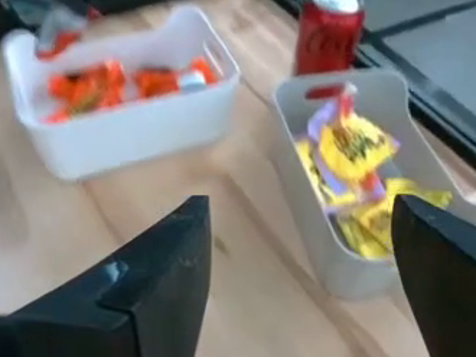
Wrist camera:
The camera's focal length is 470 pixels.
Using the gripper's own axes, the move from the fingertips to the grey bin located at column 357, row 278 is 5.3 cm right, 15.8 cm down and 19.1 cm forward.
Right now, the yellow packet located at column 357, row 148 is 31.3 cm from the gripper tips.
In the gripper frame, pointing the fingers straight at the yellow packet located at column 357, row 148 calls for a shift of 6.6 cm right and 9.6 cm down.
